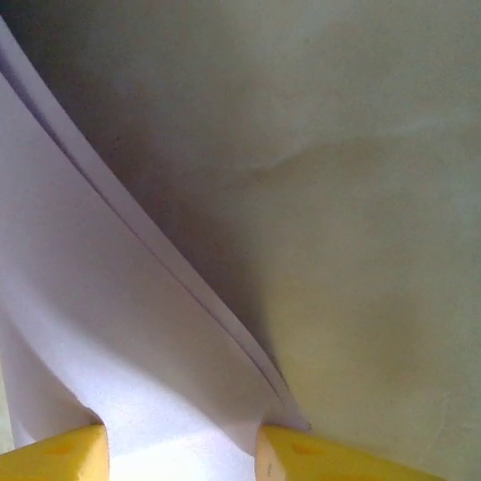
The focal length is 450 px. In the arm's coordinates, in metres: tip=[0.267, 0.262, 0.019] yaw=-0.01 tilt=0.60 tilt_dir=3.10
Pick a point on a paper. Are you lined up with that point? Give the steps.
Paper: pixel (113, 335)
Where the gripper would land if it went straight down: (199, 429)
Gap right in the image ≈ -0.021 m
Gap up in the image ≈ 0.018 m
Image right, in the arm's axes = (cos(yaw), sin(yaw)) = (cos(-0.01), sin(-0.01)) = (1.000, -0.010)
Image up, in the arm's axes = (-sin(yaw), cos(yaw)) = (0.010, 1.000)
Move = gap right × image right + gap up × image up = -0.021 × (1.000, -0.010) + 0.018 × (0.010, 1.000) = (-0.021, 0.018) m
New position = tip + move = (0.267, 0.262) + (-0.021, 0.018) = (0.246, 0.280) m
Distance to move = √((-0.021)² + 0.018²) = 0.028 m
Lined up (within 0.02 m)? 0.028 ≥ 0.02, so no
